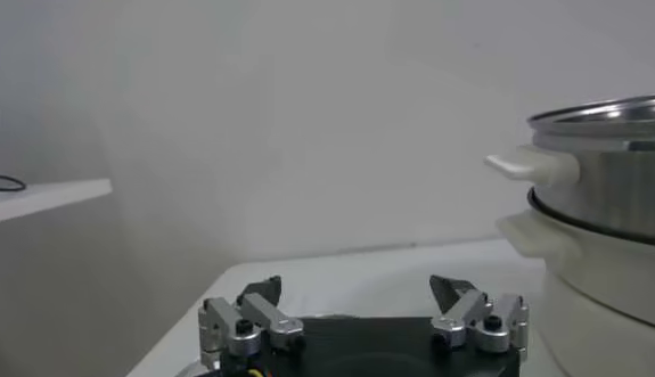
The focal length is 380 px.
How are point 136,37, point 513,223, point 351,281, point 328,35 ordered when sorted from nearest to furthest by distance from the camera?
point 513,223, point 351,281, point 328,35, point 136,37

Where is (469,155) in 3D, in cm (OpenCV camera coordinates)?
(23.9, -5.5, 62.1)

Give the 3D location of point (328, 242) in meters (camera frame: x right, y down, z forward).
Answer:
(0.002, 0.099, 0.695)

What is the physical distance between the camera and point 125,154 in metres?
0.726

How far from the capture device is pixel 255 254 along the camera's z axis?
724mm

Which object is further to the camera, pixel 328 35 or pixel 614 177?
pixel 328 35

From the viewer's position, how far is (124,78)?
695mm

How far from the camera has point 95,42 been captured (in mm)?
692

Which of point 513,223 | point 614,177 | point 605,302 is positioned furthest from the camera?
point 513,223

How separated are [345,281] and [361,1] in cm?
44.2

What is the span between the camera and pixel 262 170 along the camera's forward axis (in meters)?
0.687

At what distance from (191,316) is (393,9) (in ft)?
1.829

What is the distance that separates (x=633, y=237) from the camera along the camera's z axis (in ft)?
0.717

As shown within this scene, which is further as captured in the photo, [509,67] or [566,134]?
[509,67]

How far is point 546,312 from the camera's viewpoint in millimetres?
340

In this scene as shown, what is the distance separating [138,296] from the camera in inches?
31.23

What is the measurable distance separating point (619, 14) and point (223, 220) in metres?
0.727

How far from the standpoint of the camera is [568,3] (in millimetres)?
548

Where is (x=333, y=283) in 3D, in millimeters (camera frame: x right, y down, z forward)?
(9, 144, 569)

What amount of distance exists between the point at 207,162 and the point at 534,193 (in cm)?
55.3

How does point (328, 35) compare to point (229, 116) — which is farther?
point (229, 116)

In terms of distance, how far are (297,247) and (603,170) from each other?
21.41 inches

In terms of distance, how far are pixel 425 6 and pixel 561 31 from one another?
208 millimetres
